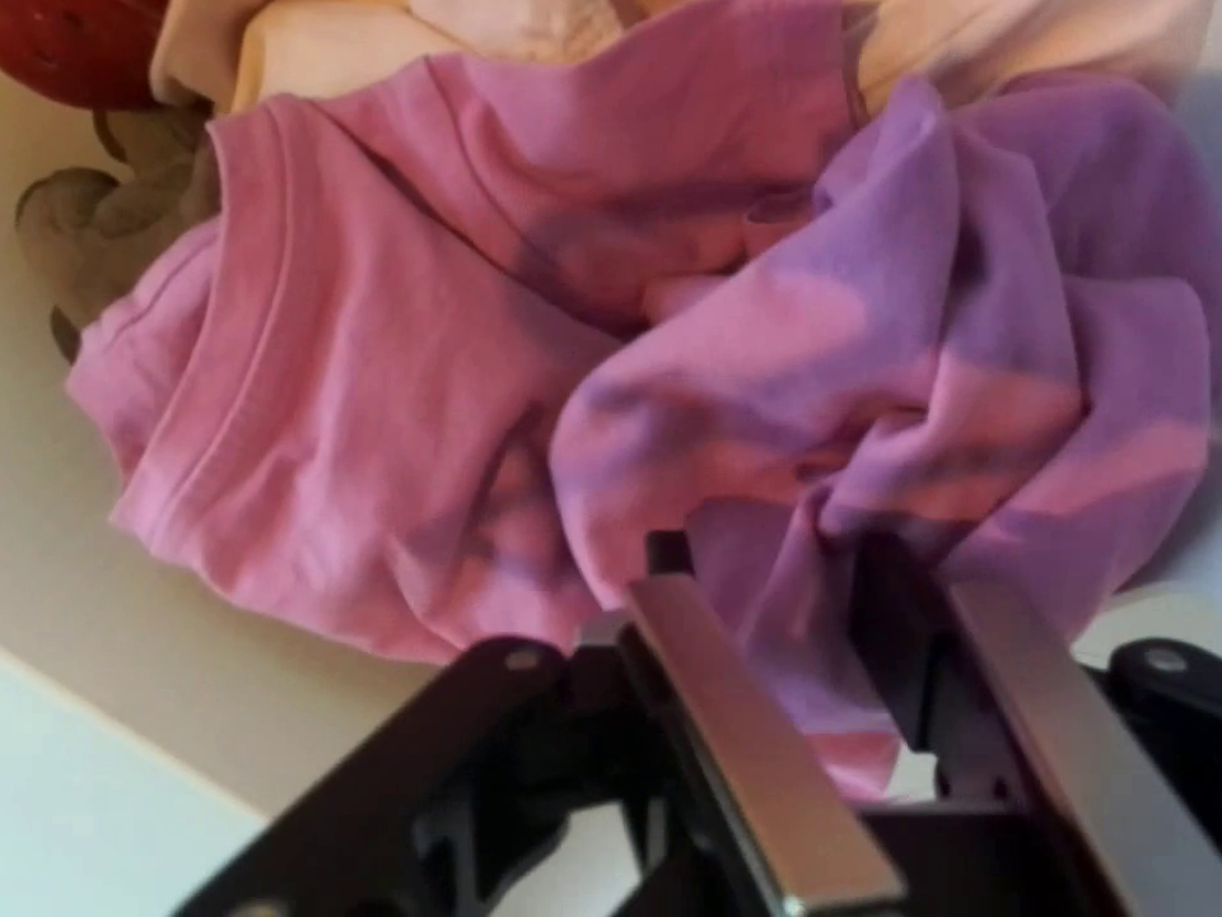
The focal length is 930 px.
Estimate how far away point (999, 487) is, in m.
0.14
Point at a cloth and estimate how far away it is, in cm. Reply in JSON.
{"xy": [395, 399], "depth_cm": 18.2}
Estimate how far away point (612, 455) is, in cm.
15.2
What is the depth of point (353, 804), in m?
0.09
